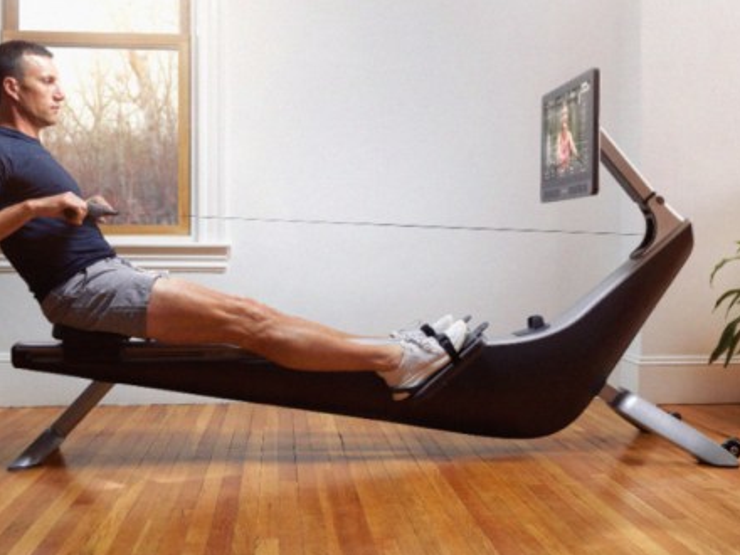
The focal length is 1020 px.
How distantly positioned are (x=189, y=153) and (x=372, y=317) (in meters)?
1.01

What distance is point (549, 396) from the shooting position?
2802mm

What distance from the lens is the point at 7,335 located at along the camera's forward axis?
4068 millimetres

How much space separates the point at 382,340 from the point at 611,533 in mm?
891

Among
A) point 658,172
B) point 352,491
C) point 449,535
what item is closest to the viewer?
point 449,535

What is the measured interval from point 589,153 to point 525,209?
64.1 inches

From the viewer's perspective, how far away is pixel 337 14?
4.24 metres

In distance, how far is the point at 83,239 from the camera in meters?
2.76

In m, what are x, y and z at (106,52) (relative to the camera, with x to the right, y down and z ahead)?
(-1.07, -0.91, 4.12)

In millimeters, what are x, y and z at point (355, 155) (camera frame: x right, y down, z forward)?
(-61, -506, 4251)

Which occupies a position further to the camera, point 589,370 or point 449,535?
point 589,370

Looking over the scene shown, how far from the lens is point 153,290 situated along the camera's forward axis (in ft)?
8.82

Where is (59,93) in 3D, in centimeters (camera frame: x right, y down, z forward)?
(-87, -52, 285)

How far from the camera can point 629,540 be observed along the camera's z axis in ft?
7.07

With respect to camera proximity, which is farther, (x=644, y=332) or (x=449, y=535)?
(x=644, y=332)

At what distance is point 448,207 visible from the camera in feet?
14.1

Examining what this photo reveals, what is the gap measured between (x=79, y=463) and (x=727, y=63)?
2917mm

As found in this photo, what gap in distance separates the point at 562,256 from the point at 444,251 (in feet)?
1.65

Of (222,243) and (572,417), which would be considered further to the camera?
(222,243)

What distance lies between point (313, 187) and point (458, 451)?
149 cm

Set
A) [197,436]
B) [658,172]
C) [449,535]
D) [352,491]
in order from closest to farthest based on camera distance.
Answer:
1. [449,535]
2. [352,491]
3. [197,436]
4. [658,172]

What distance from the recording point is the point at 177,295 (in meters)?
2.68

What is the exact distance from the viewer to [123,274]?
2716 millimetres
